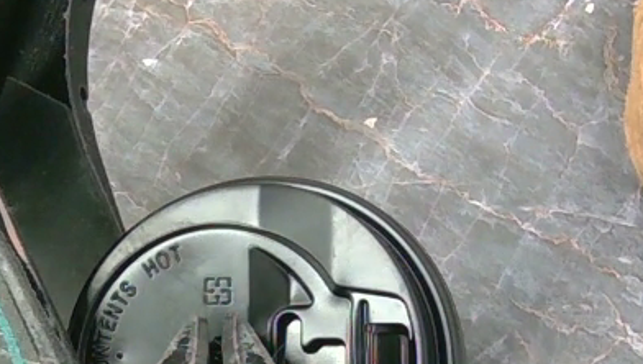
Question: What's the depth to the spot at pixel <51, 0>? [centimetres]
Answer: 19.6

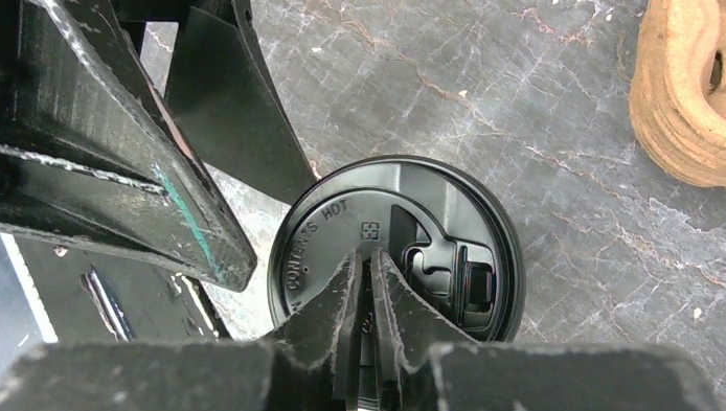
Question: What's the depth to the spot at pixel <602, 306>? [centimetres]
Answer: 23.2

